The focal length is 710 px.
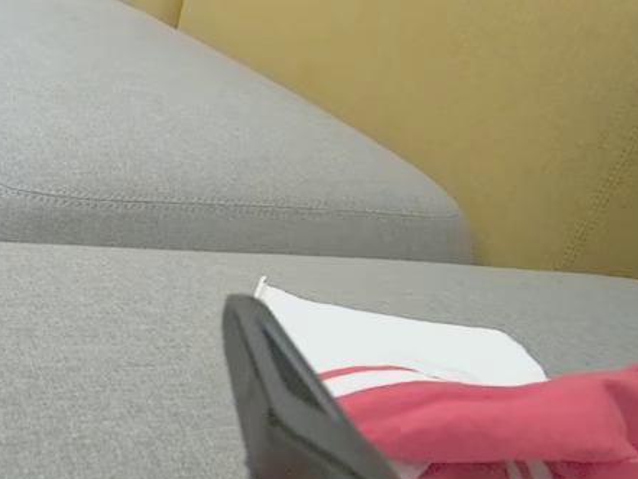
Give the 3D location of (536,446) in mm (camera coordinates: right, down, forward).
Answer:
(66, 66, 255)

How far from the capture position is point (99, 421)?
0.764 ft

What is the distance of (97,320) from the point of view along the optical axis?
0.972 ft

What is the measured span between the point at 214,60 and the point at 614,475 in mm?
880

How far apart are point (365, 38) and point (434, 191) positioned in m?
0.333

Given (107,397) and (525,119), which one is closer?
(107,397)

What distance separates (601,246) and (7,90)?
0.605 meters

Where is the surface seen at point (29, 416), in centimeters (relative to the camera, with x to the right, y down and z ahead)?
(-9.4, 6.0, 22.2)

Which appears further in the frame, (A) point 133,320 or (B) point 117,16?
(B) point 117,16

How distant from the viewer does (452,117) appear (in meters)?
0.923

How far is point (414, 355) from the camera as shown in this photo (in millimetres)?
348

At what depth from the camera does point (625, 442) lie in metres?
0.261

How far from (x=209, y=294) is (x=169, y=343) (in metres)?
0.065

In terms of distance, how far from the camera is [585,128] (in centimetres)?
79.8

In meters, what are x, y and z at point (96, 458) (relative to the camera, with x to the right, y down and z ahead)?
(-0.069, 0.071, 0.217)

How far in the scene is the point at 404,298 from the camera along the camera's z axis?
435mm

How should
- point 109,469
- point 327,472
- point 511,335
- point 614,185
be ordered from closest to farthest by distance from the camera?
point 327,472 < point 109,469 < point 511,335 < point 614,185

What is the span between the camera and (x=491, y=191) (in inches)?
34.17

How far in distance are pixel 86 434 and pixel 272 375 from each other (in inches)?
6.31

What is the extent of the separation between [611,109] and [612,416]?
0.570 meters

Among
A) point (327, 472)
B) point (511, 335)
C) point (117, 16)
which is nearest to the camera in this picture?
point (327, 472)

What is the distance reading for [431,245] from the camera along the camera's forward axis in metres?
0.776

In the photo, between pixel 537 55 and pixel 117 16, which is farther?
pixel 117 16
